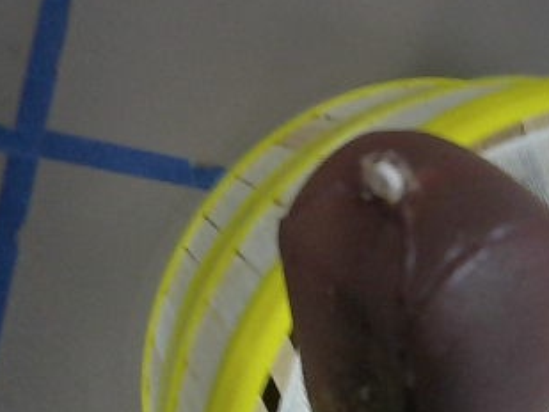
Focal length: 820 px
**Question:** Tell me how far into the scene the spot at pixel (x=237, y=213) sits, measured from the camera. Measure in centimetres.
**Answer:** 25

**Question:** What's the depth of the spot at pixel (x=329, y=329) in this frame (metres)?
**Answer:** 0.13

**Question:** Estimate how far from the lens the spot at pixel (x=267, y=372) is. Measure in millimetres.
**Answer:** 200

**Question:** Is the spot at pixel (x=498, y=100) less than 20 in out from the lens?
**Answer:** Yes.

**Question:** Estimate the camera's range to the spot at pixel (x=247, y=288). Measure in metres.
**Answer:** 0.21

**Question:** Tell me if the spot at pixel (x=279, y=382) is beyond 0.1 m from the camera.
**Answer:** Yes.

